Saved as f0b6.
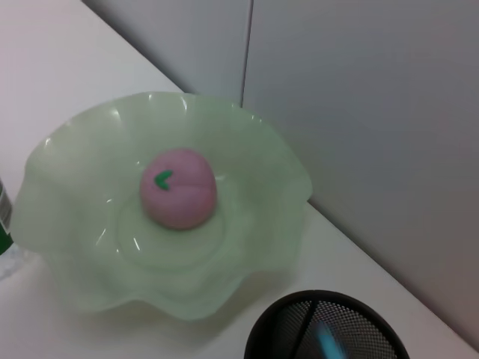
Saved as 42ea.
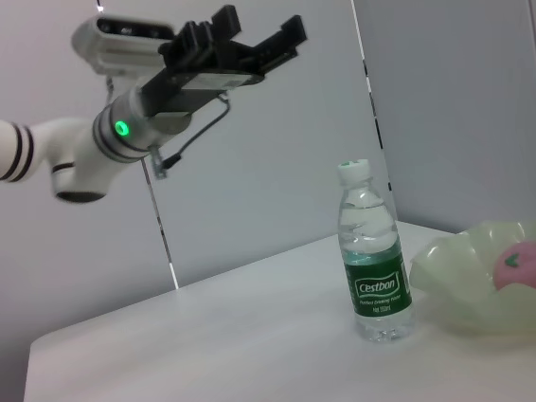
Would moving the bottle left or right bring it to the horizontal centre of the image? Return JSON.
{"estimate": "left"}
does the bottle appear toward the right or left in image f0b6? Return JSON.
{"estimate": "left"}
